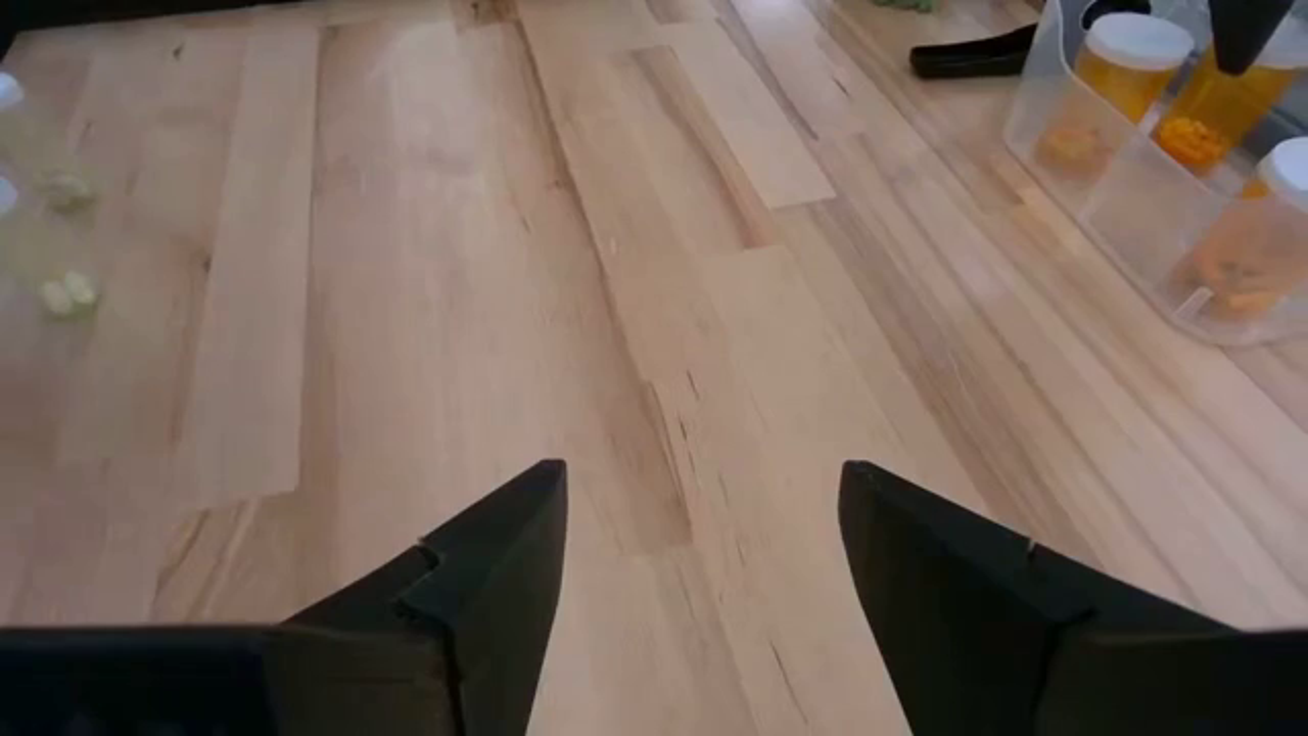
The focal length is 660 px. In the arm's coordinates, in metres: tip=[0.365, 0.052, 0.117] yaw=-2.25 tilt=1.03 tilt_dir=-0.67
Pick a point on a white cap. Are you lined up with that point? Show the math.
White cap: at (1137, 41)
Going straight down, the gripper lands at: (692, 684)
Offset right in the picture ≈ 0.221 m
Offset up in the picture ≈ 0.269 m
Picture right, in the arm's axes = (cos(yaw), sin(yaw)) = (cos(-2.25), sin(-2.25)) = (-0.628, -0.778)
Picture up, in the arm's axes = (-sin(yaw), cos(yaw)) = (0.778, -0.628)
Move = offset right × picture right + offset up × picture up = 0.221 × (-0.628, -0.778) + 0.269 × (0.778, -0.628) = (0.070, -0.341) m
Target = tip + move = (0.365, 0.052) + (0.070, -0.341) = (0.435, -0.289) m
Distance to move = √(0.070² + (-0.341)²) = 0.348 m
Lined up (within 0.02 m)? 0.348 ≥ 0.02, so no
